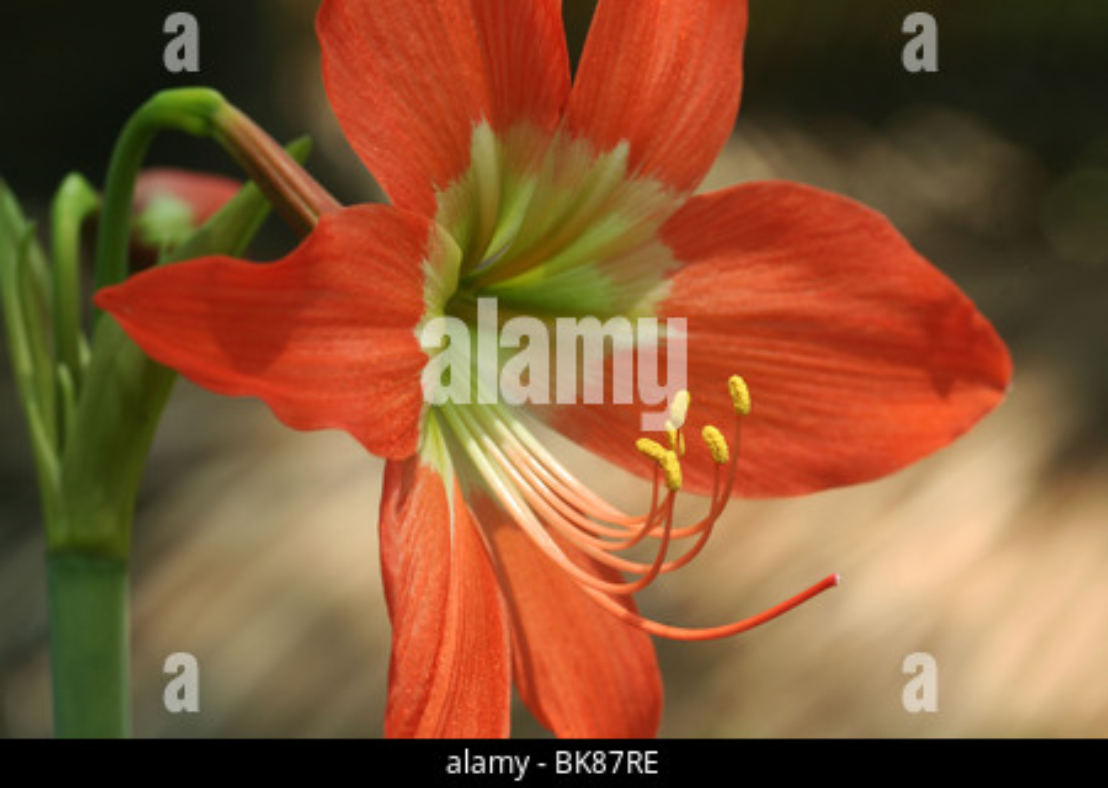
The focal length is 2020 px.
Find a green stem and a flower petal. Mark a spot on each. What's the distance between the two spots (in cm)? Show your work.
Green stem: pixel (70, 272), depth ~ 42.3 cm
Flower petal: pixel (811, 341), depth ~ 40.6 cm
Offset across the image ~ 15.4 cm
Depth offset = 42.3 - 40.6 = 1.7 cm
Straight-line distance = sqrt(offset across the image**2 + depth offset**2) = sqrt(15.4**2 + 1.7**2) = 15.5 cm
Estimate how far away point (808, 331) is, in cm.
40.6
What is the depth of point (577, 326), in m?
0.425
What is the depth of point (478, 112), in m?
0.378
